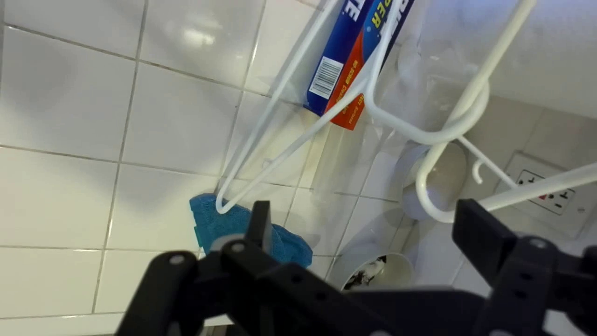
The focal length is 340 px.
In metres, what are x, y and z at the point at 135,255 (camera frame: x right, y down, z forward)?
(-0.207, 0.106, 0.429)

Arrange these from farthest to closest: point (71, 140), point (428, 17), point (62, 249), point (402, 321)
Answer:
point (428, 17) > point (62, 249) > point (71, 140) > point (402, 321)

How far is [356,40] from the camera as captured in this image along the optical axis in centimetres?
36.6

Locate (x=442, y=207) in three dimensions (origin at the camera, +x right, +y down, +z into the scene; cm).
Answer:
(22.4, 5.8, 54.0)

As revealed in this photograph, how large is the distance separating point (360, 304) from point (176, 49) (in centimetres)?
34.5

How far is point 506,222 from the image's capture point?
474 mm

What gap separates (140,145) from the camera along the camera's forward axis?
1.235ft

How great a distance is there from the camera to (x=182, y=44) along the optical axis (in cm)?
35.3

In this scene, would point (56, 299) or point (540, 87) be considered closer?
point (540, 87)

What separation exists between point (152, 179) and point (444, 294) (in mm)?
370

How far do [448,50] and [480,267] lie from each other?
365mm

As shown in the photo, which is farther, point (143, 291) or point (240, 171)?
point (240, 171)

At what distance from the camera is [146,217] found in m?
0.414

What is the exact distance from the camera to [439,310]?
0.289 ft

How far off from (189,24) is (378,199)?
0.371 metres

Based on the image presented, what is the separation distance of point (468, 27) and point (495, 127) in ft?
0.565

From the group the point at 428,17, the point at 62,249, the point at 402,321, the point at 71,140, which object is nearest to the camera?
the point at 402,321

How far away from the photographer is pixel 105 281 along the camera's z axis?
42.8cm

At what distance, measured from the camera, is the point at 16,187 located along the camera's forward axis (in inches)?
13.64

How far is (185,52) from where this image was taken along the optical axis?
357 mm

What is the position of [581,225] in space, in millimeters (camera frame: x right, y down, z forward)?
(328, 64, 401)

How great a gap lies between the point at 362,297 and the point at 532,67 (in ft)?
1.209

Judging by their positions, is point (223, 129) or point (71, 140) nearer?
point (71, 140)
